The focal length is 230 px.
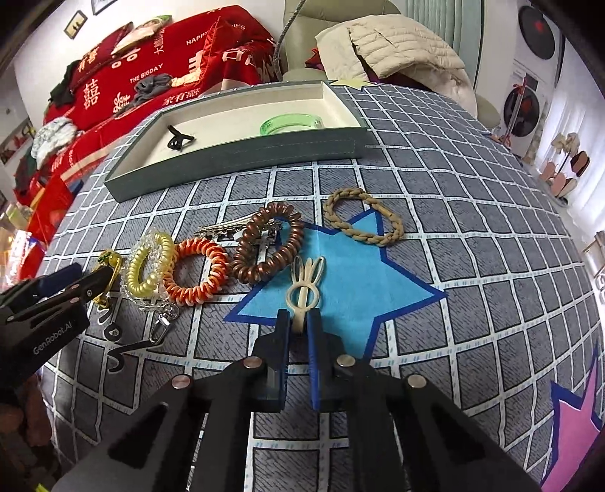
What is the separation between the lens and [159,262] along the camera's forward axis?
135 millimetres

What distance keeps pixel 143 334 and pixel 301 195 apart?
163 mm

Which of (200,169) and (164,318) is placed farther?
(200,169)

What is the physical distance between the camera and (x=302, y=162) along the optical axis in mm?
216

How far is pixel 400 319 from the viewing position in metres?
0.13

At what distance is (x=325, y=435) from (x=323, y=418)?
1.0cm

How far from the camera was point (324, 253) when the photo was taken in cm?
15.5

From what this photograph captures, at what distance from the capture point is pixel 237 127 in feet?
0.90

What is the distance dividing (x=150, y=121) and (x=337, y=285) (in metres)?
0.54

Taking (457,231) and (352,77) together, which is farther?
(352,77)

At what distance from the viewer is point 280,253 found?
142 mm

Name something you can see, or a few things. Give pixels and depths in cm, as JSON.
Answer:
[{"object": "smooth cream rabbit-shaped clip", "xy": [306, 282], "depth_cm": 14.3}]

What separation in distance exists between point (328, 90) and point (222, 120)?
6.69 inches

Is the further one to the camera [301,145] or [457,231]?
[301,145]

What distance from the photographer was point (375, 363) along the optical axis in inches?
4.45

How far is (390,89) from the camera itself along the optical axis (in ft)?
1.23

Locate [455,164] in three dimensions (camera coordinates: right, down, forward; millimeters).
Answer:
(187, -110, 210)

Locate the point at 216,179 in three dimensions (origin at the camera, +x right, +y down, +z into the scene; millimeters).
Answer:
(-79, -78, 213)
